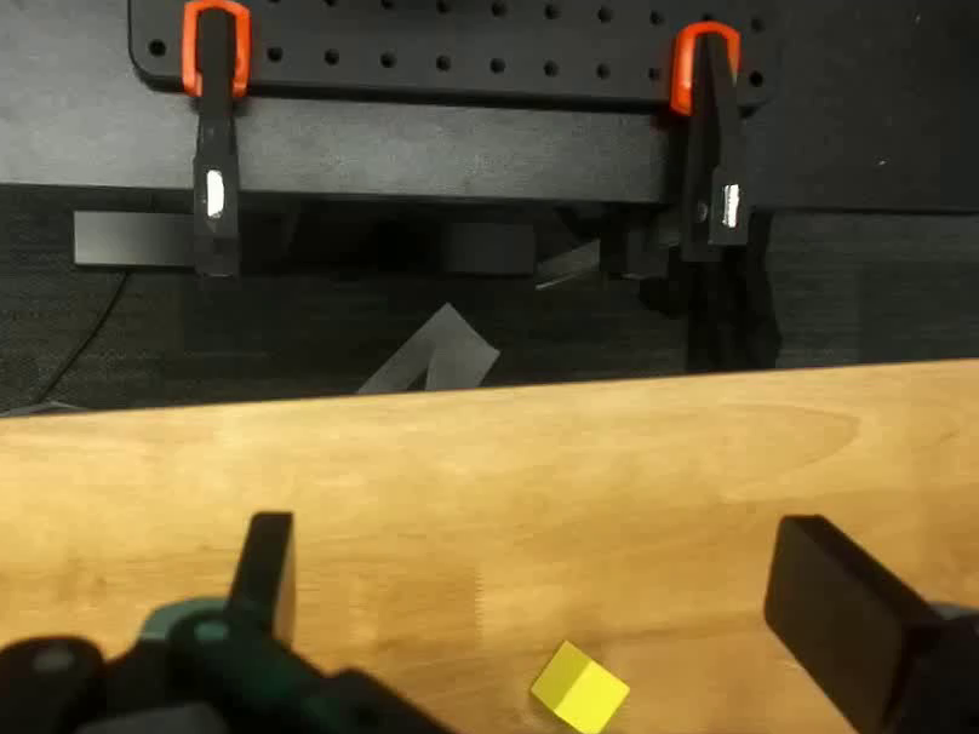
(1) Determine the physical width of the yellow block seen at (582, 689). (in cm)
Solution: 4cm
